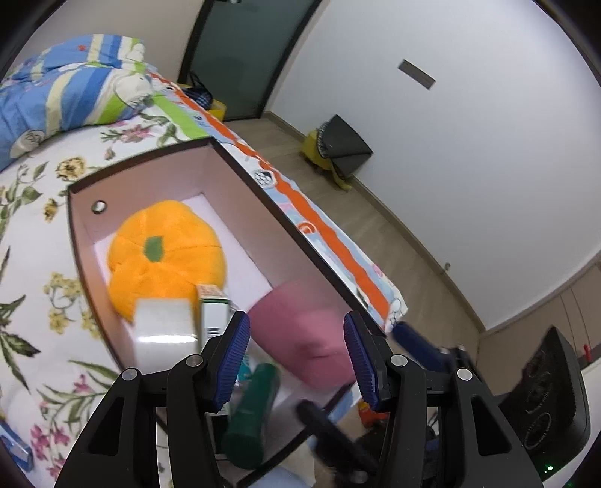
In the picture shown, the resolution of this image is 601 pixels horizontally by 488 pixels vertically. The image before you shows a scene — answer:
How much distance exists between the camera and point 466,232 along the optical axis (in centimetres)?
133.1

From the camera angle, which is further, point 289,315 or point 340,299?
point 340,299

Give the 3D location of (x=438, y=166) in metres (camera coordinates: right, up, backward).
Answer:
(0.922, 0.593, -1.252)

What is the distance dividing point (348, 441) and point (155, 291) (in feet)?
0.63

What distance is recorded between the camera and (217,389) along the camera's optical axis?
0.07 metres

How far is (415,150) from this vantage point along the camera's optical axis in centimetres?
129.4

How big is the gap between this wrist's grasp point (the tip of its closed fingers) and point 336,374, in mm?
82

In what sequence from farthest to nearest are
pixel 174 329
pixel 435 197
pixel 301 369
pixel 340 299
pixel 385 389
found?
pixel 435 197, pixel 340 299, pixel 301 369, pixel 174 329, pixel 385 389

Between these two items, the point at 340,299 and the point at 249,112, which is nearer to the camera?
the point at 340,299

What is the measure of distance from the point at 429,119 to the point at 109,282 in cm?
166.8

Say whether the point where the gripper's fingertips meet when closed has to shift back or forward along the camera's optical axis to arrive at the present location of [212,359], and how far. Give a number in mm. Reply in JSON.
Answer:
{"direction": "back", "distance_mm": 49}

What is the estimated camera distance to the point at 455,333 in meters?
1.34

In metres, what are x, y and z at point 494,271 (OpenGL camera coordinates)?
(1.479, -0.113, -1.287)

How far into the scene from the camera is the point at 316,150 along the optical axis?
4.771ft

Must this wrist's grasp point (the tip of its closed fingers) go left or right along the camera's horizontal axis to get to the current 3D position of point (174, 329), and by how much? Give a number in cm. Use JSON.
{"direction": "left", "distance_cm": 8.7}

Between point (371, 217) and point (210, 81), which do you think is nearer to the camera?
point (210, 81)

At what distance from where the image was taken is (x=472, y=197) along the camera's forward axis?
1.20 m

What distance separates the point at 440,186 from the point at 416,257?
22.19 inches

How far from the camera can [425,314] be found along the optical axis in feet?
4.24

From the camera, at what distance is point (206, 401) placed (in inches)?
2.44

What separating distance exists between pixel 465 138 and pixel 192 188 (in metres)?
1.55

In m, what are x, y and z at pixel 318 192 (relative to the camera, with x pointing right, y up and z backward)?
(0.128, 0.419, -1.466)

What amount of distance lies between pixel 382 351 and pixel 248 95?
190.8 cm

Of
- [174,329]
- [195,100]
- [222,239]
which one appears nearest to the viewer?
[174,329]

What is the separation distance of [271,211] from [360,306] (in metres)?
0.14

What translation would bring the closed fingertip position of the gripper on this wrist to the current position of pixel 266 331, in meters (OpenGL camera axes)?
(-0.028, -0.030, -0.060)

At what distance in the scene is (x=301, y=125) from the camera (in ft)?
5.52
